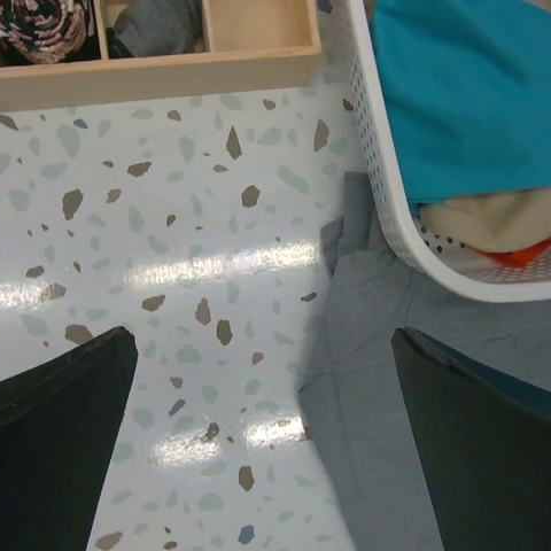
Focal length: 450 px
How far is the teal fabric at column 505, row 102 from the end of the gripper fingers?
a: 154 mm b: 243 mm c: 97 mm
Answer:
b
